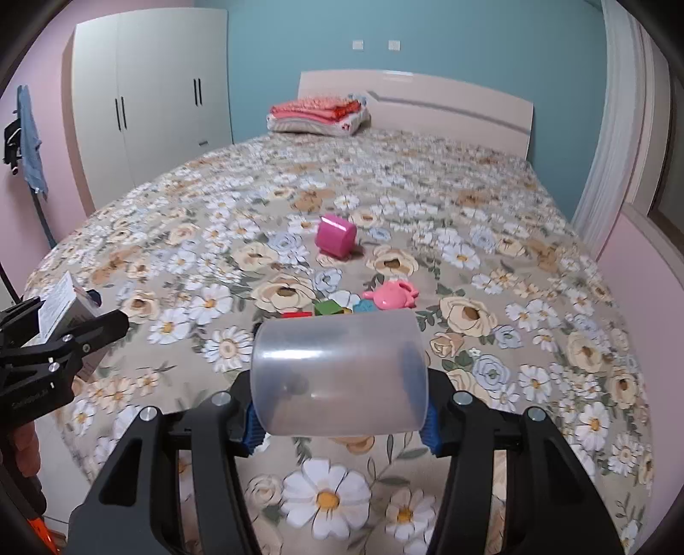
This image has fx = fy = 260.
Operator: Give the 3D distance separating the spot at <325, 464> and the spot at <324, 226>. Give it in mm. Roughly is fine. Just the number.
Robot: 357
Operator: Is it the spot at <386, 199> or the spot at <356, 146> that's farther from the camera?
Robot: spot at <356, 146>
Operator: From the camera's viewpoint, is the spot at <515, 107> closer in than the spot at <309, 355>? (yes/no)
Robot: No.
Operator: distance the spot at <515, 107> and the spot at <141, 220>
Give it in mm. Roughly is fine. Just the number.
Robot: 2120
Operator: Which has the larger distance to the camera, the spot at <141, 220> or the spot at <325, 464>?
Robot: spot at <141, 220>
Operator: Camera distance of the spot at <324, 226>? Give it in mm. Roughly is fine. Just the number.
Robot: 438
